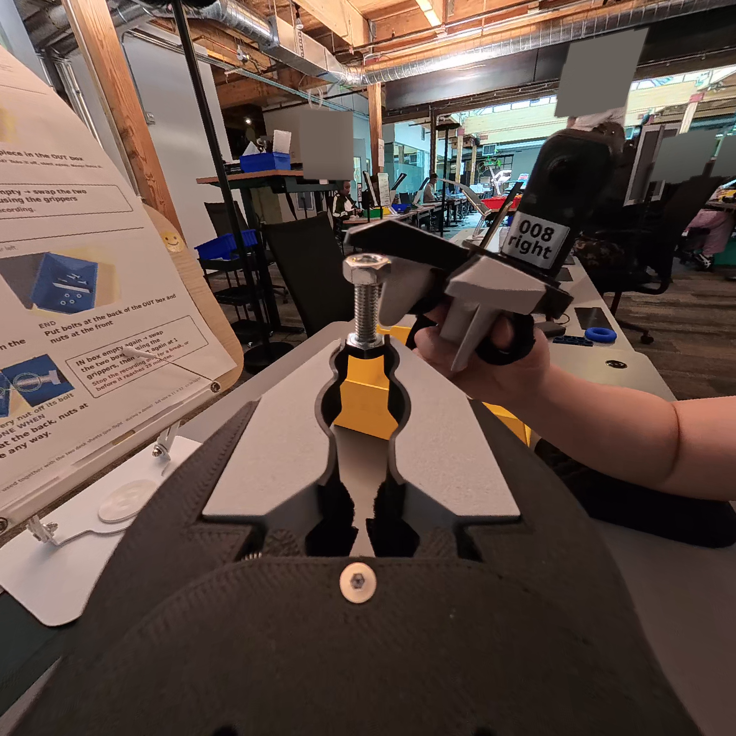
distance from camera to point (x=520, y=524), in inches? 2.4 in
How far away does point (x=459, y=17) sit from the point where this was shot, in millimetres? 4599 mm
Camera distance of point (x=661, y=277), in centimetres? 177.8 cm
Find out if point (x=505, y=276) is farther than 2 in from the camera yes
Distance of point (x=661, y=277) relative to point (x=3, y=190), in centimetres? 253.6 cm
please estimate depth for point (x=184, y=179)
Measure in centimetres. 449.0 cm
